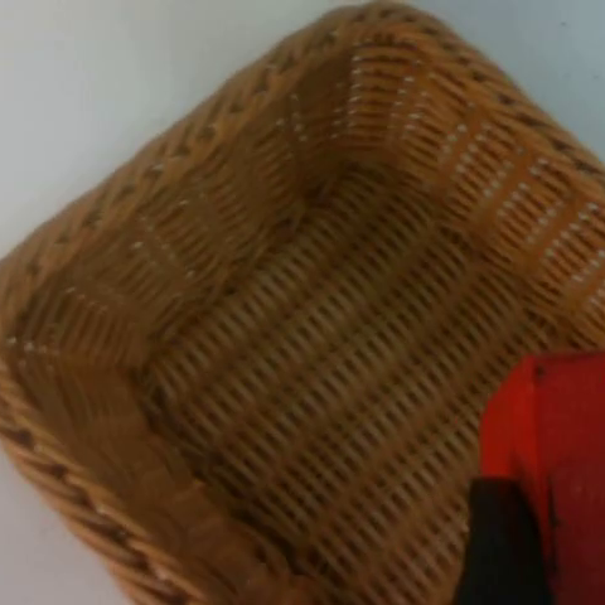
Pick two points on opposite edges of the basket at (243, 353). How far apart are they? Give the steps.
Physical size ≈ 19.8 cm
Opposite edges: (83, 540), (582, 149)
Size in pixels = √((582 - 83)² + (540 - 149)²) = 634 px
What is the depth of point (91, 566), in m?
0.269
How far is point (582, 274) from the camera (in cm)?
28.2
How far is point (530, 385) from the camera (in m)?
0.106
